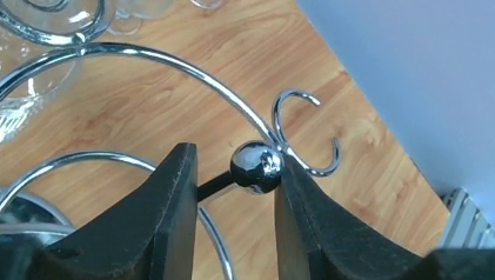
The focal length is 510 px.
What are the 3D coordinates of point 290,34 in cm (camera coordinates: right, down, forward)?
(5.9, -14.4, 68.4)

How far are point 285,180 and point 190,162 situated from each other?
27 millimetres

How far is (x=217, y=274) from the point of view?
0.472 m

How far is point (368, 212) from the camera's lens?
2.096ft

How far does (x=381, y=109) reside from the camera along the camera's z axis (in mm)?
817

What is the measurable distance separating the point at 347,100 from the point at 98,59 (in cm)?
36.3

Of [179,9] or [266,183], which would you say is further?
[179,9]

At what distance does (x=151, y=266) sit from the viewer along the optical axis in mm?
71

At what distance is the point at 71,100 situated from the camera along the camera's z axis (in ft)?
1.462

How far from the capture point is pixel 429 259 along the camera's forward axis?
3.7 centimetres

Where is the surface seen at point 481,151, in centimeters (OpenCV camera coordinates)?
(34.7, 1.5, 76.2)

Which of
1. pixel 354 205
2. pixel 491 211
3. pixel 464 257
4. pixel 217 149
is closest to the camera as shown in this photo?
pixel 464 257

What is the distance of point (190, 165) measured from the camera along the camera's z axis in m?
0.128

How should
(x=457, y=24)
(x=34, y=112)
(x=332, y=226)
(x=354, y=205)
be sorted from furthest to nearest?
1. (x=457, y=24)
2. (x=354, y=205)
3. (x=34, y=112)
4. (x=332, y=226)

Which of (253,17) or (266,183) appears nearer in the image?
(266,183)

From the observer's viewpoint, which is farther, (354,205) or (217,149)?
(354,205)

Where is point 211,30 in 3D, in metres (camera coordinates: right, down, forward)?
(-0.042, -0.131, 0.592)

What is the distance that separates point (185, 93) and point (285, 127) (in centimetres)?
13.7

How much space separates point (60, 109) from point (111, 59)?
79 millimetres

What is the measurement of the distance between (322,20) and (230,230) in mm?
427

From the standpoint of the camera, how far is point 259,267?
504 mm

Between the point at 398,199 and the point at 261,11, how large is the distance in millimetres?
311

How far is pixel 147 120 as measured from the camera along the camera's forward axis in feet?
1.602
